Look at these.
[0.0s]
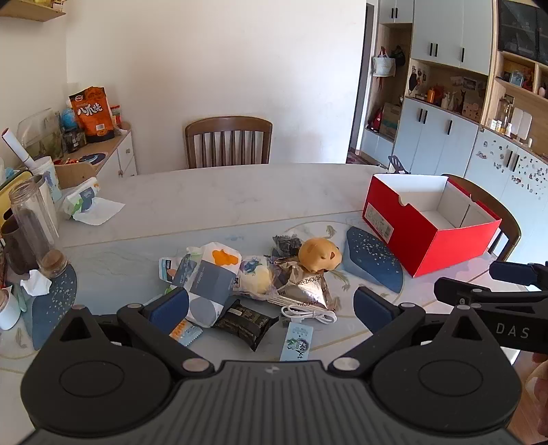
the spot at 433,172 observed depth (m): 2.10
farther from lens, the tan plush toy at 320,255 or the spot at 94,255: spot at 94,255
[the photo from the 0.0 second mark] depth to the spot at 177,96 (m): 1.07
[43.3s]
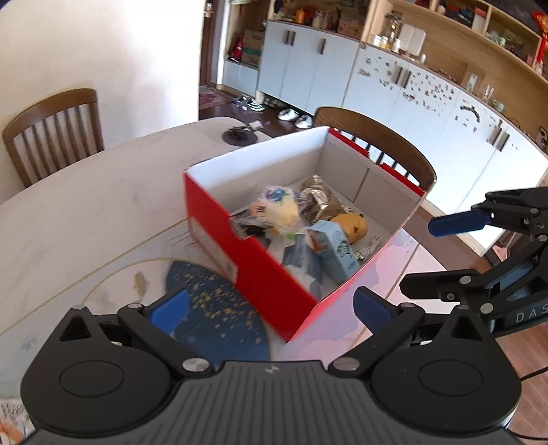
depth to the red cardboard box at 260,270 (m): 0.24
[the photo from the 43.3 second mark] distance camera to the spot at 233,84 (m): 2.61
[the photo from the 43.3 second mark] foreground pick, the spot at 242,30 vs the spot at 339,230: spot at 339,230
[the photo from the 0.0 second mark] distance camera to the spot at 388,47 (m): 2.35
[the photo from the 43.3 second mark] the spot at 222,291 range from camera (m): 0.30
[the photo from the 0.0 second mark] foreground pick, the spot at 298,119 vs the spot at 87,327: spot at 87,327
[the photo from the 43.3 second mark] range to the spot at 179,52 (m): 0.95
